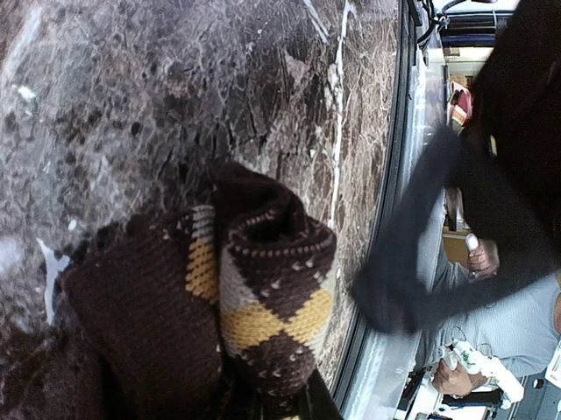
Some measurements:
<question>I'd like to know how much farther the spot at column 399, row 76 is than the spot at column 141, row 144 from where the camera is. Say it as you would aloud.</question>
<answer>seven inches</answer>
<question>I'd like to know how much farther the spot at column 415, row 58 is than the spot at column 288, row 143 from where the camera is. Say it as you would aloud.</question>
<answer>eight inches</answer>
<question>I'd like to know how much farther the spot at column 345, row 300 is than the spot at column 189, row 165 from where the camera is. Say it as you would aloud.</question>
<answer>four inches</answer>
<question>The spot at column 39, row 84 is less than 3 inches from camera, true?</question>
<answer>yes</answer>
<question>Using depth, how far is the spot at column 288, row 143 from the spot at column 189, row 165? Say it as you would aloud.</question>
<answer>two inches</answer>
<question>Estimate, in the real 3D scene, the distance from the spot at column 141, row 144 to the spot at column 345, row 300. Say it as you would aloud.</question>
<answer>six inches</answer>
